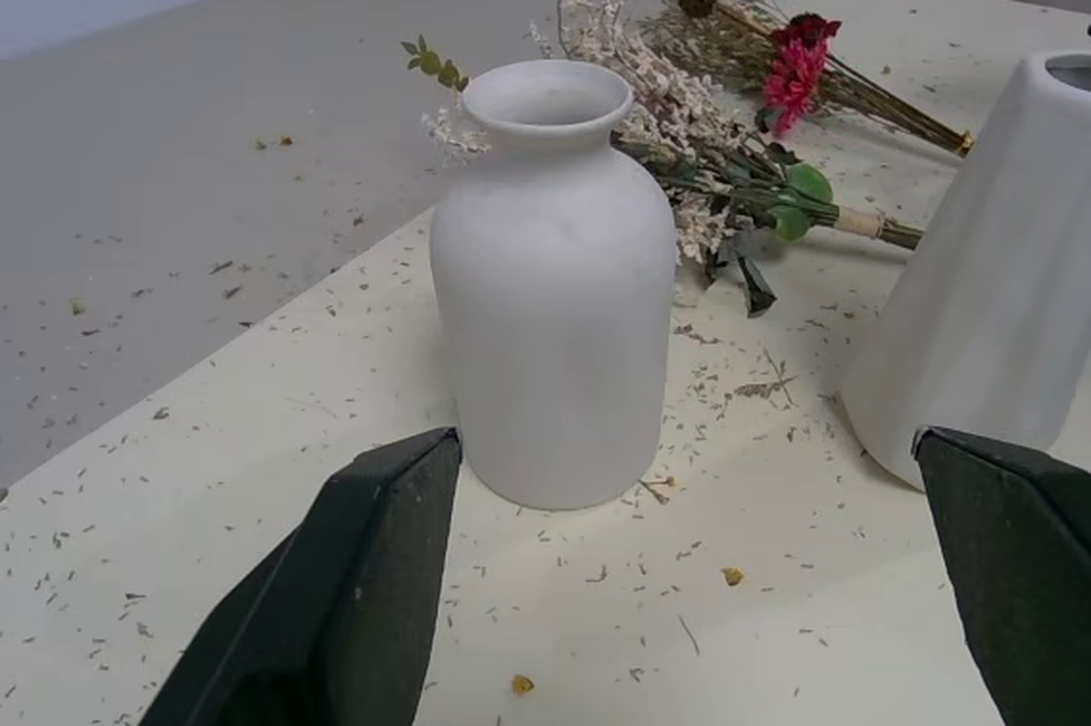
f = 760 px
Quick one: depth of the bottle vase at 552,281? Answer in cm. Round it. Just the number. 20
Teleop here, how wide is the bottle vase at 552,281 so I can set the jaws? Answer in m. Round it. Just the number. 0.07
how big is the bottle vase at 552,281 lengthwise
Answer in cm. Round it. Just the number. 15
